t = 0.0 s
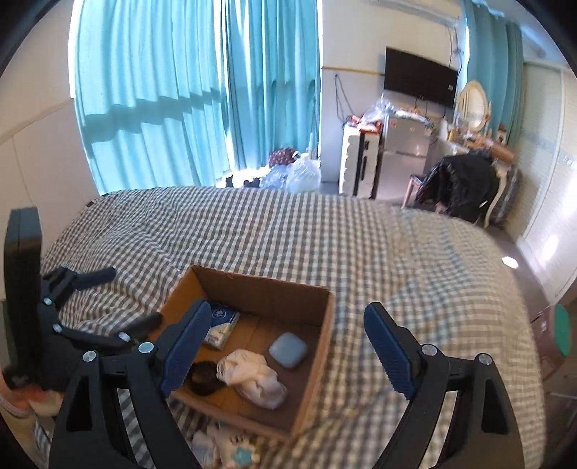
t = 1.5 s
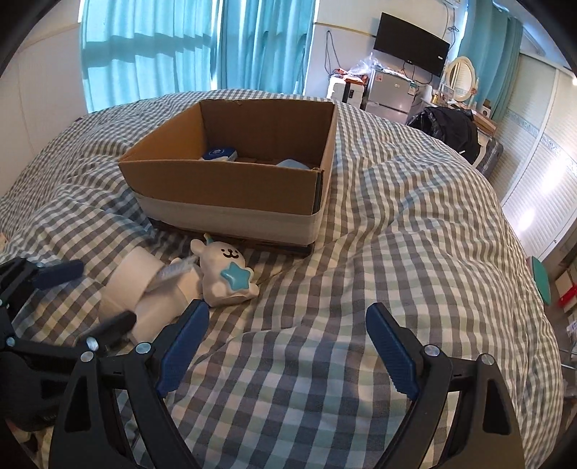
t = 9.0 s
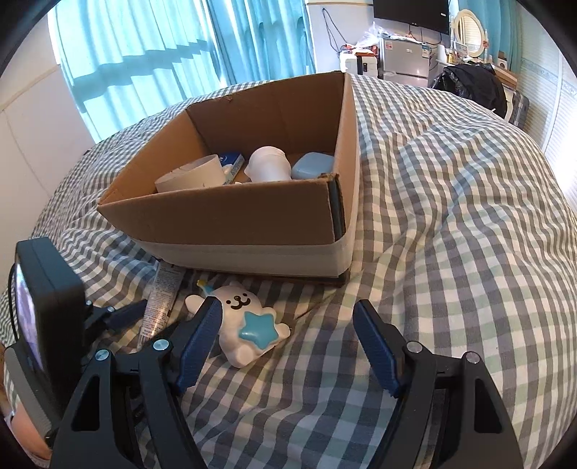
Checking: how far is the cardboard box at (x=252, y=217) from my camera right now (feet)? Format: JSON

{"value_ft": 0.4}

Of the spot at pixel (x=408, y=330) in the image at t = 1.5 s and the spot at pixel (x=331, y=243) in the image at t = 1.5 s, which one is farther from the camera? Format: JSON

{"value": "spot at pixel (x=331, y=243) in the image at t = 1.5 s"}

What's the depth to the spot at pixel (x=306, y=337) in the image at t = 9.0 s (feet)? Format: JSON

{"value_ft": 0.5}

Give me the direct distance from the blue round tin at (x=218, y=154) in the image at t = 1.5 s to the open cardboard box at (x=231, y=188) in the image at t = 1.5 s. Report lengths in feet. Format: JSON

{"value_ft": 0.6}

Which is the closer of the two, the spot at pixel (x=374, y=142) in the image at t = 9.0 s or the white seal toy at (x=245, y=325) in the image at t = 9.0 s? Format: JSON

{"value": "white seal toy at (x=245, y=325) in the image at t = 9.0 s"}

